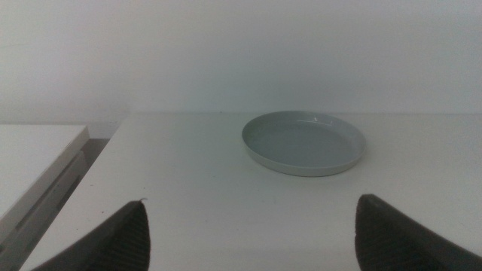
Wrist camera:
fingertip distance (the grey bowl at (304, 141)) (m)	0.430
